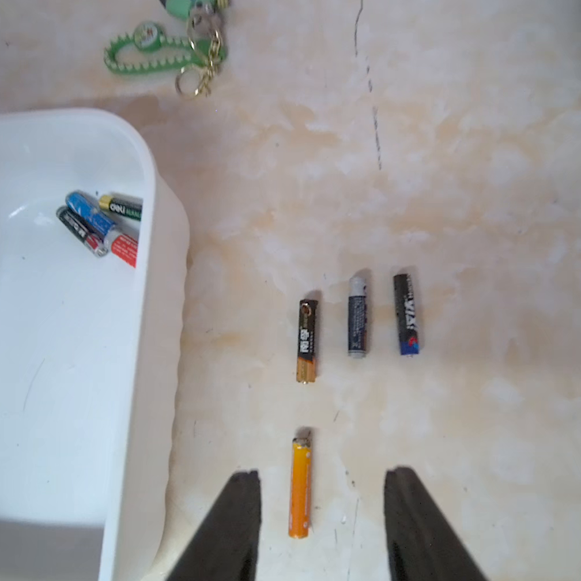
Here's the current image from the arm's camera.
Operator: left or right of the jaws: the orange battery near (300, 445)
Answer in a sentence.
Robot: The orange battery near (300, 445) is positioned to the gripper's left.
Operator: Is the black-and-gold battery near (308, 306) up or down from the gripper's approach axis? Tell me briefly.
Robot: Go down.
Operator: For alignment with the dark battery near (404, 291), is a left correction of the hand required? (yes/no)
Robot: No
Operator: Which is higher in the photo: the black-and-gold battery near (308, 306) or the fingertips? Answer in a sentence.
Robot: The black-and-gold battery near (308, 306) is higher in the photo.
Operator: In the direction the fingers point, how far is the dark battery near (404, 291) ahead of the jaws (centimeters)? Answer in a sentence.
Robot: The forward offset of the dark battery near (404, 291) from the gripper's fingertips along the gripper's axis is 13.0 centimeters.
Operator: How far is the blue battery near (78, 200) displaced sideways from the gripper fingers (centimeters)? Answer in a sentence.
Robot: With respect to the gripper tips, the lateral displacement of the blue battery near (78, 200) is 16.1 centimeters to the left.
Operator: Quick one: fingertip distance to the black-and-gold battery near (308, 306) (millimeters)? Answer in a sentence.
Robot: The gap between the jaw tips and the black-and-gold battery near (308, 306) is about 132 millimeters.
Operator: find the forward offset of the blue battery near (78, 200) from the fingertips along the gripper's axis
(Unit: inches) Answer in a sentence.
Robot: Projected onto the approach axis, the distance from the fingertips to the blue battery near (78, 200) comes to 7.3 inches.
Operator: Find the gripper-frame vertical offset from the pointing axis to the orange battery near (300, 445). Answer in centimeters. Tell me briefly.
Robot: Shift 7.7 centimeters down.
